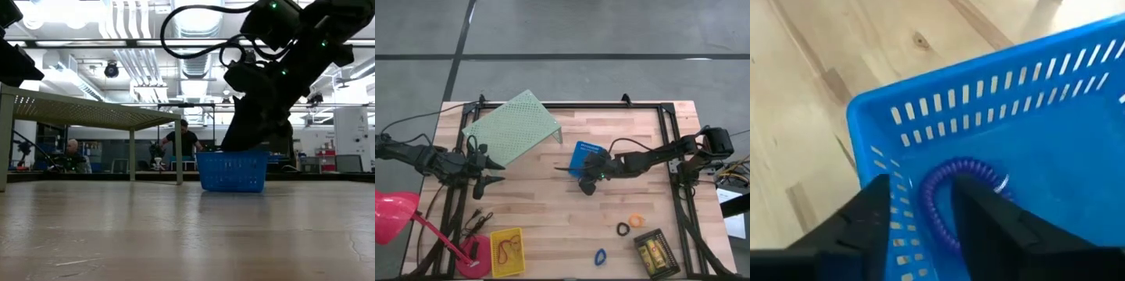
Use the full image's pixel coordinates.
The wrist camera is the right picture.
Prompt: how far is the blue bin at column 1045, row 133 away from the gripper tips
Measure in centimetres.
Response: 9.9 centimeters

